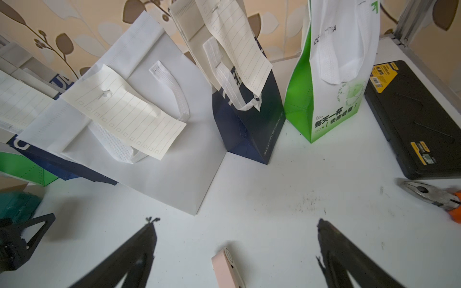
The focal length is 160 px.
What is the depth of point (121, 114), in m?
0.205
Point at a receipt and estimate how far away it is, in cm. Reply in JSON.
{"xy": [103, 96], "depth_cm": 19.8}
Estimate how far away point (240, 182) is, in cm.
33.9
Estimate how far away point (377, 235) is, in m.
0.238
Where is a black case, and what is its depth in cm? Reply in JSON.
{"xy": [421, 132], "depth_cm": 27.0}
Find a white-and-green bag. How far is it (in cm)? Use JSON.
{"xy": [330, 75], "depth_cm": 23.7}
